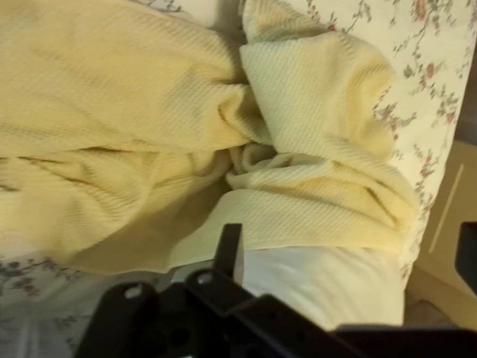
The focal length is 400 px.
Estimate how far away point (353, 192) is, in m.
0.478
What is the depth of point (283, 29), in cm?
44.5
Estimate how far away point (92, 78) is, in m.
0.373
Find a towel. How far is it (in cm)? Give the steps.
Location: (130, 131)
Opposite edges: (171, 16), (171, 267)
Size in pixels = 267 − 16 = 251 px
Physical size ≈ 26.3 cm
Distance = focal length × physical size / size in pixels = 400 × 26.3 / 251 = 41.9 cm
